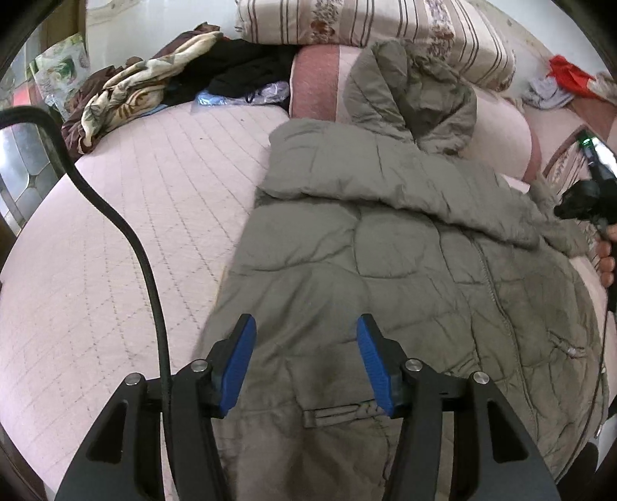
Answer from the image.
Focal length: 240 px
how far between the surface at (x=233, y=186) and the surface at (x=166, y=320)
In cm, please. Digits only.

18.7

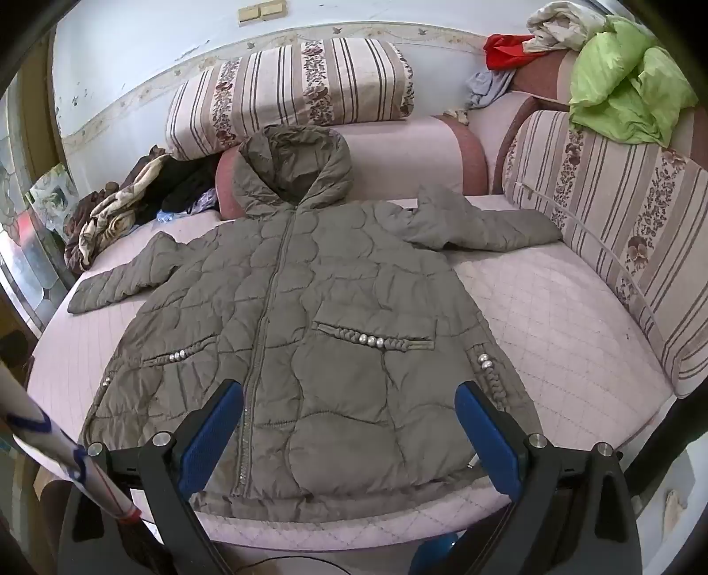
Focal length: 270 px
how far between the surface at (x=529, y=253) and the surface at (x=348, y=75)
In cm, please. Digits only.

64.7

